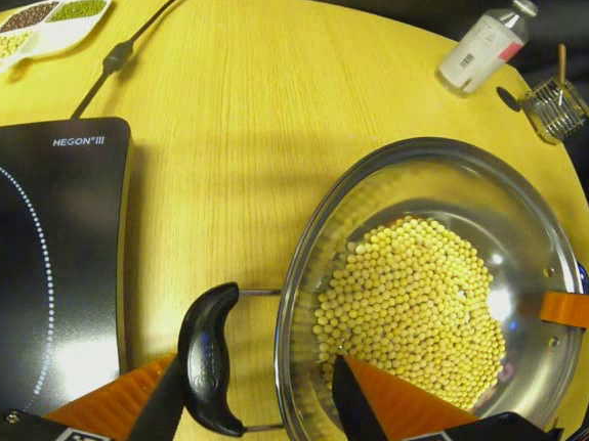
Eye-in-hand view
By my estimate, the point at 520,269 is 23 centimetres from the camera.
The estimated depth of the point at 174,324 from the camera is 18 centimetres.
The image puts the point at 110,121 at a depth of 17 centimetres.
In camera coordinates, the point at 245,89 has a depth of 26 centimetres.
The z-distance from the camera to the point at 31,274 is 12 centimetres.
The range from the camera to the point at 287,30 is 30 centimetres.
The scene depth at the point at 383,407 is 10 centimetres.
